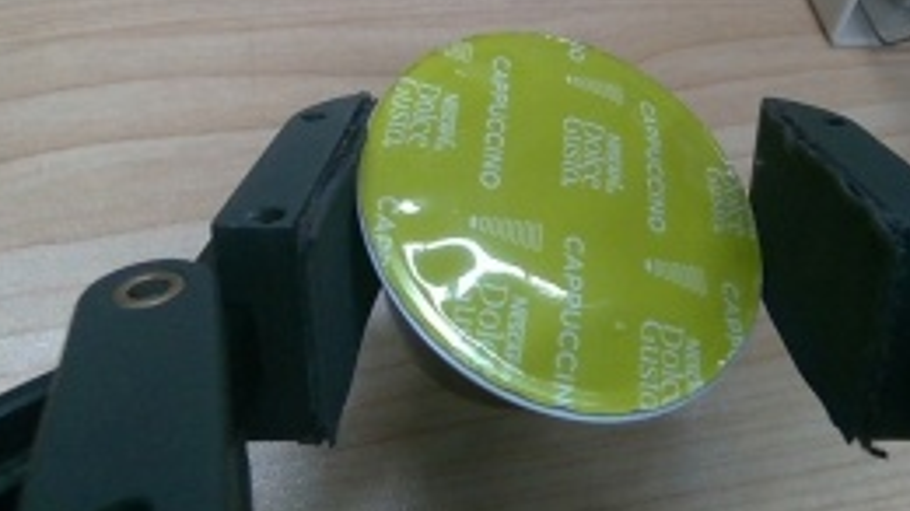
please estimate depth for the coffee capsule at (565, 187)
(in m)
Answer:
About 0.082 metres
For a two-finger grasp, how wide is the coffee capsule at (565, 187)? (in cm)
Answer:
About 4.7 centimetres
